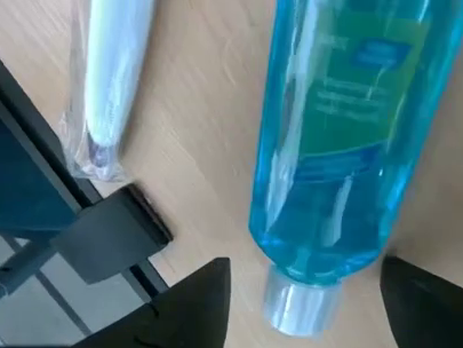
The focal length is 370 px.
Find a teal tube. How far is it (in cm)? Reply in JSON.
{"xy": [353, 149], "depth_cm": 7.8}
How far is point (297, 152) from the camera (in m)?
0.081
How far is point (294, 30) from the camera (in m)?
0.071
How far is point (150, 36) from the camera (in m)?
0.096
